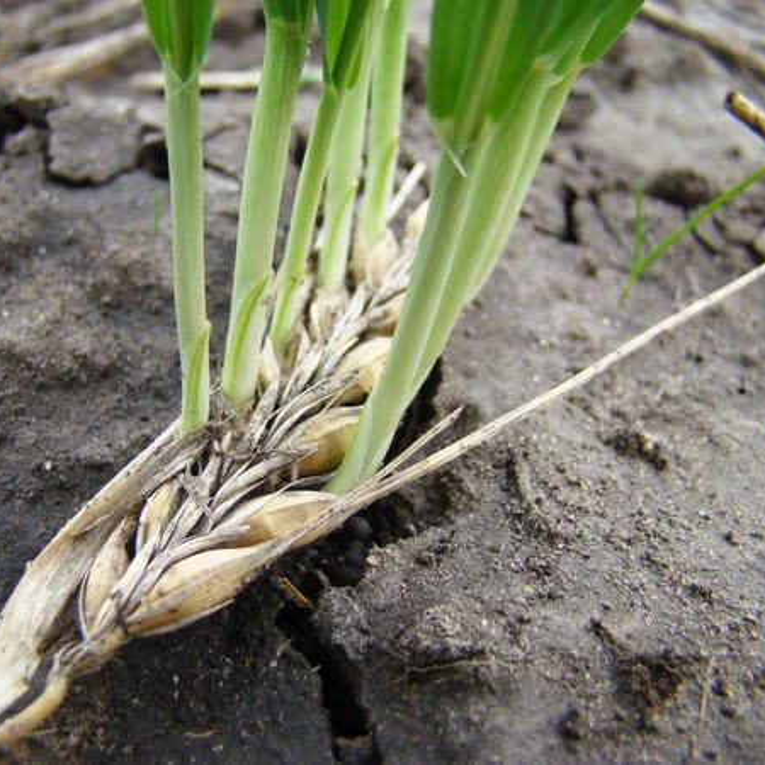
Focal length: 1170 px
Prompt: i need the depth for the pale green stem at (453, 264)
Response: Maybe 6.9 cm.

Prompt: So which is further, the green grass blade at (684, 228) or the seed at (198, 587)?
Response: The green grass blade, I'd say.

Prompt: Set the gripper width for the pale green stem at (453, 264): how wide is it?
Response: I'd put it at 0.4 cm.

